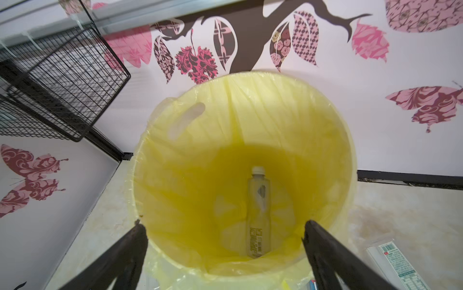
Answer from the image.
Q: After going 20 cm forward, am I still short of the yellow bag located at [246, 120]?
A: yes
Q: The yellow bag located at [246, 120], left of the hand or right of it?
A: Looks like right.
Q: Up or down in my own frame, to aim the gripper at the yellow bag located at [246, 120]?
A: Move down.
